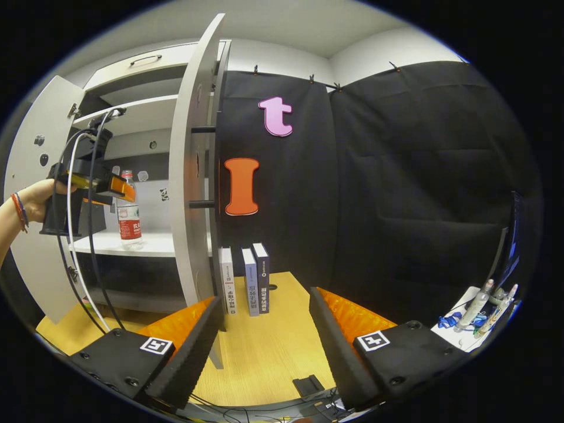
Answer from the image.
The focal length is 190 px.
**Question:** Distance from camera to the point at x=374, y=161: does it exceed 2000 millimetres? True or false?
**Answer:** False

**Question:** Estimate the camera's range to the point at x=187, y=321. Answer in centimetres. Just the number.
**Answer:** 8.8

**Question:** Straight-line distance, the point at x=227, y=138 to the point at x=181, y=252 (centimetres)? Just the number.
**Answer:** 75.0

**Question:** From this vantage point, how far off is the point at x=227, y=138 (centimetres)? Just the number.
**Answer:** 78.0

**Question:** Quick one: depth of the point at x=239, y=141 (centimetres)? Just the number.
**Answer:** 79.7

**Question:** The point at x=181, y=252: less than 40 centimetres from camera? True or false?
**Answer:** True

